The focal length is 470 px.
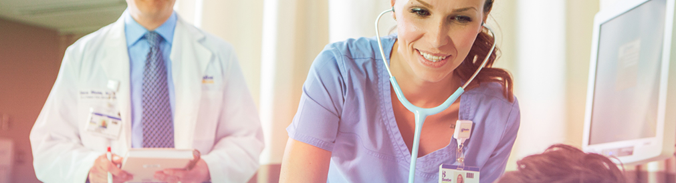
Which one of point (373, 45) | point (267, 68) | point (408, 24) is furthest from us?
point (267, 68)

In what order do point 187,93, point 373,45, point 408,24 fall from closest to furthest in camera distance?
point 408,24 < point 373,45 < point 187,93

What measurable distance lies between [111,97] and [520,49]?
137 centimetres

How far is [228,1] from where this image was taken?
155 cm

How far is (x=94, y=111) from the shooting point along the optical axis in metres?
1.21

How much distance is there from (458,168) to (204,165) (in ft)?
2.29

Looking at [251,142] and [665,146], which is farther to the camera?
[251,142]

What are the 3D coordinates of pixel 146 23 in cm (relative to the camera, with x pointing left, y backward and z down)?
(51, -126, -18)

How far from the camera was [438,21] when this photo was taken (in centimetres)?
84

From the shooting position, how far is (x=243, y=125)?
1.36 meters

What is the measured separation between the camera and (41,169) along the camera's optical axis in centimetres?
126

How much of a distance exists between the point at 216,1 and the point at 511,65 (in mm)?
1082

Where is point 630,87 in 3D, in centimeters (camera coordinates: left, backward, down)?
(-76, -120, -1)

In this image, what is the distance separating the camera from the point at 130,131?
120 centimetres

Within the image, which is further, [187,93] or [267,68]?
[267,68]

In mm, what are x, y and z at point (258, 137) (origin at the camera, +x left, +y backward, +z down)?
(240, -1409, 140)

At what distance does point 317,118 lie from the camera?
2.93 feet

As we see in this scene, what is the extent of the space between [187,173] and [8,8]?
74 centimetres

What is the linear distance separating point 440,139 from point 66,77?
99 centimetres

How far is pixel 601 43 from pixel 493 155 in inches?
25.6

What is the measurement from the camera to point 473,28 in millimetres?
877

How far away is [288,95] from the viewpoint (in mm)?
1608

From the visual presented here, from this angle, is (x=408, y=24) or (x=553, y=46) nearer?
(x=408, y=24)
